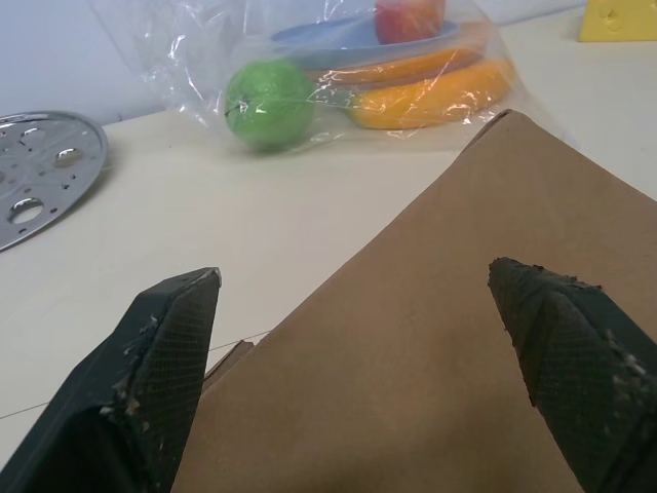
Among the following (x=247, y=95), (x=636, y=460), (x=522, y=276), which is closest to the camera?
(x=636, y=460)

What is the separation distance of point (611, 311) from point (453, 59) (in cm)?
31.2

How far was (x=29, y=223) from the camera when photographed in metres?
0.322

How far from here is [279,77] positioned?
1.056 ft

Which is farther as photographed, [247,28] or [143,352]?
[247,28]

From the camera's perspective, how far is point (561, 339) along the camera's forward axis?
0.074 metres

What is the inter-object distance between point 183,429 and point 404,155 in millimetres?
277

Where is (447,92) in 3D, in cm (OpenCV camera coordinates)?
(9.5, -12.3, 32.2)

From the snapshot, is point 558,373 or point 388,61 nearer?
point 558,373

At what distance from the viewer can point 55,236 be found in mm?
311

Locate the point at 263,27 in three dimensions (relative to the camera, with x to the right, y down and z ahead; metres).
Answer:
(-0.063, -0.217, 0.396)

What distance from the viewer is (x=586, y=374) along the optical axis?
6.7 centimetres

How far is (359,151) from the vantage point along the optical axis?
0.330 m

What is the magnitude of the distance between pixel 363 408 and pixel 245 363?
0.036 metres

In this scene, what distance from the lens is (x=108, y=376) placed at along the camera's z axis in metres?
0.059

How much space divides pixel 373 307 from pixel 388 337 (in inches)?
0.43

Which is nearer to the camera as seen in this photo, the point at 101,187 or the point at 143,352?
the point at 143,352

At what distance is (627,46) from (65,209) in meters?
0.573

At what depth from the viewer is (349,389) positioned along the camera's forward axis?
11.2 cm

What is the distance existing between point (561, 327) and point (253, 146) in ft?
1.019

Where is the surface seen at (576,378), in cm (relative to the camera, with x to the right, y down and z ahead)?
(4.3, 2.3, 7.0)

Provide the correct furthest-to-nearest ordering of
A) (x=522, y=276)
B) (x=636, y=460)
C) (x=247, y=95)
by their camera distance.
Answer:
(x=247, y=95) > (x=522, y=276) > (x=636, y=460)

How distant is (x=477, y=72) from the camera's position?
0.328 meters
